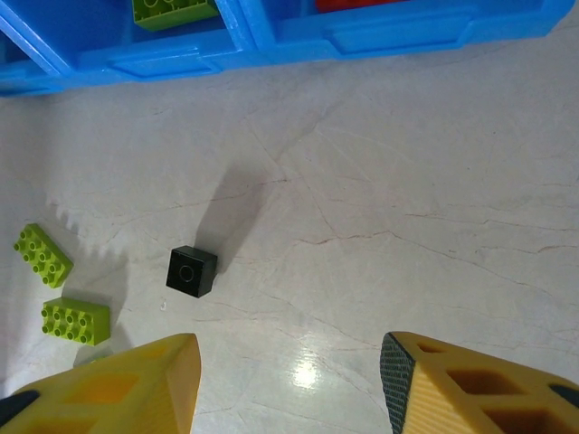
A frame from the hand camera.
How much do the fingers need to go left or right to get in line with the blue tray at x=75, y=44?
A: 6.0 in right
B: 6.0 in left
B

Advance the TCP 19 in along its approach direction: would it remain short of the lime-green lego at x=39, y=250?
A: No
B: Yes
A

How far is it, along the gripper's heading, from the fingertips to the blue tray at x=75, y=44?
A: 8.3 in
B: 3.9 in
A

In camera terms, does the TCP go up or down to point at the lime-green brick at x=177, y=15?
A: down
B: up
B

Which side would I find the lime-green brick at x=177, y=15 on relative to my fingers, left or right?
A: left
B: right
A

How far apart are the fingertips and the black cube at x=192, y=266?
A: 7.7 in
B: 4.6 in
A

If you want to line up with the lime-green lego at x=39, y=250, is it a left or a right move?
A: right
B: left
B

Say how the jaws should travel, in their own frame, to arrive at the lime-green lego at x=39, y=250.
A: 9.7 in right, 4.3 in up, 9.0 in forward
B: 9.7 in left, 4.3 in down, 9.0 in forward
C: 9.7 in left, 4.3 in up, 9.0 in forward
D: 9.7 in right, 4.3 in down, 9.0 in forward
B

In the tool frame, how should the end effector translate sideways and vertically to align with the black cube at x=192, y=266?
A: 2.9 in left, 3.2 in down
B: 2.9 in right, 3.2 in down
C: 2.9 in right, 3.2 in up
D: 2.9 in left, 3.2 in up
A

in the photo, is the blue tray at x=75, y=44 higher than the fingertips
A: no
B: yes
B

